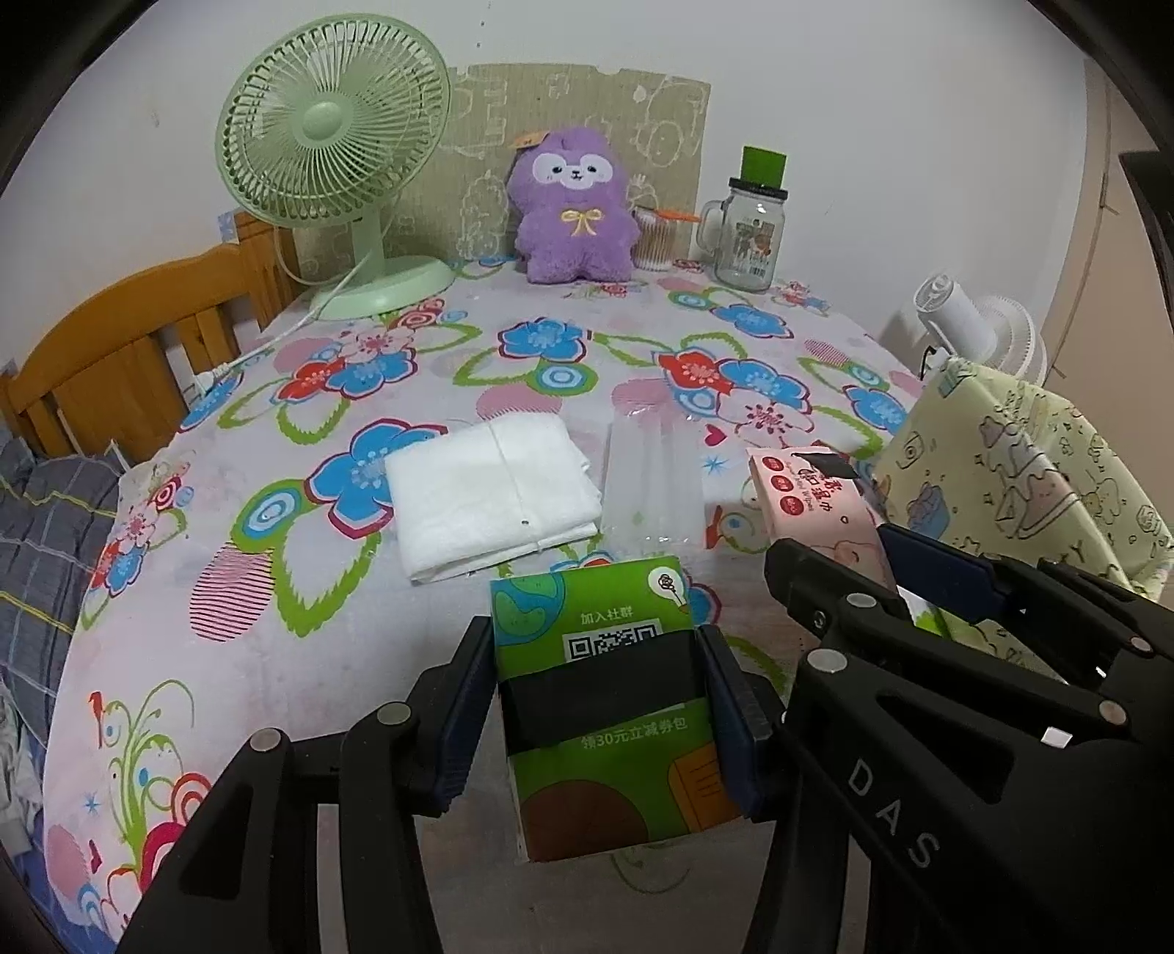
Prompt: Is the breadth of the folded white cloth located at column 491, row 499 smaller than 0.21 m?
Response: yes

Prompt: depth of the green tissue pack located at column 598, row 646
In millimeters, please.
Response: 104 mm

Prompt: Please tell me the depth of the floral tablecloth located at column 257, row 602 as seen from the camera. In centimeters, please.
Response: 16.7 cm

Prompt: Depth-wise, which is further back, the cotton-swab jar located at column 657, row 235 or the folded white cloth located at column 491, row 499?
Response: the cotton-swab jar

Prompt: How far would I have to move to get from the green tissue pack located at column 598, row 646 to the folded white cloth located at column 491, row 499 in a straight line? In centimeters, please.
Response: 10.0 cm

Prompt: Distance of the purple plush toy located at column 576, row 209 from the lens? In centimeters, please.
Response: 40.8 cm

